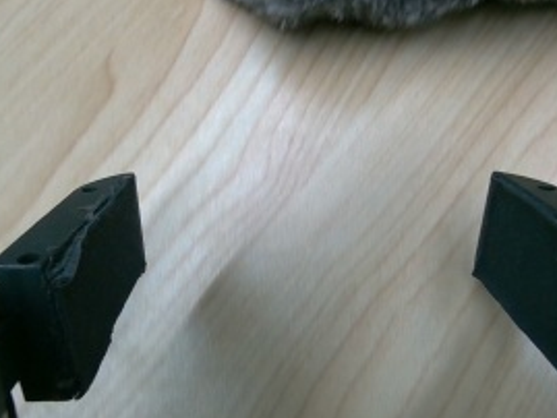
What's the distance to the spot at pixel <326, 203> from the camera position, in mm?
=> 119
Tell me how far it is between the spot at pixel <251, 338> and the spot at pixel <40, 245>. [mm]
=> 56
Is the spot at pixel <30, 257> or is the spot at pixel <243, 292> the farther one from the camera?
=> spot at pixel <243, 292>
